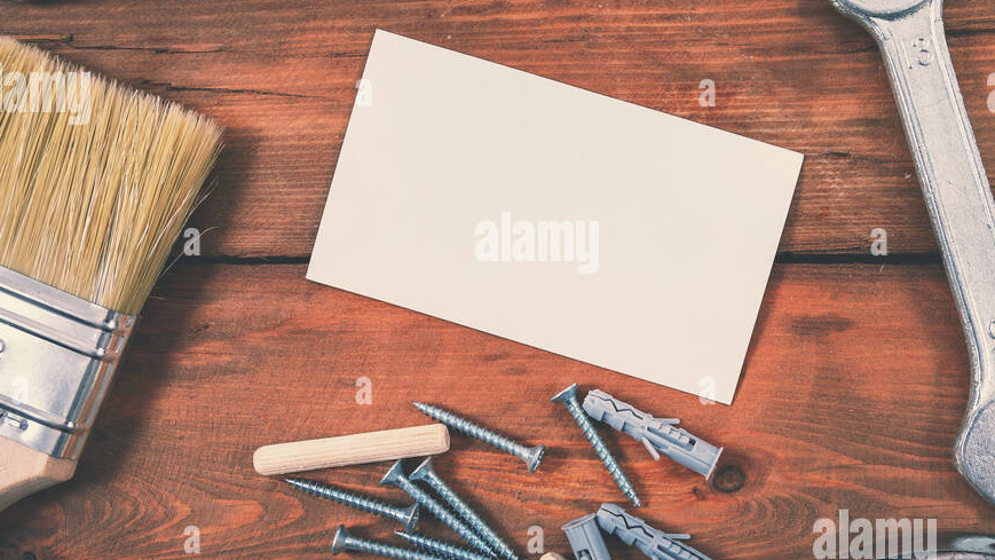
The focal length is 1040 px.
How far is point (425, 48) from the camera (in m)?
0.215
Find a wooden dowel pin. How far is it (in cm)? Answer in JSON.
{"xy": [353, 449], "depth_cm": 20.7}
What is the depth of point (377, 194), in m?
0.215
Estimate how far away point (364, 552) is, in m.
0.213
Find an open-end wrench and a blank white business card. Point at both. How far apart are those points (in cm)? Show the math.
Open-end wrench: pixel (960, 211), depth ≈ 20.5 cm
Blank white business card: pixel (555, 214), depth ≈ 21.4 cm
Offset across the image ≈ 7.9 cm
Depth offset = 21.4 - 20.5 = 0.9 cm
Straight-line distance = √(offset across the image² + depth offset²) = √(7.9² + 0.9²) = 8.0 cm
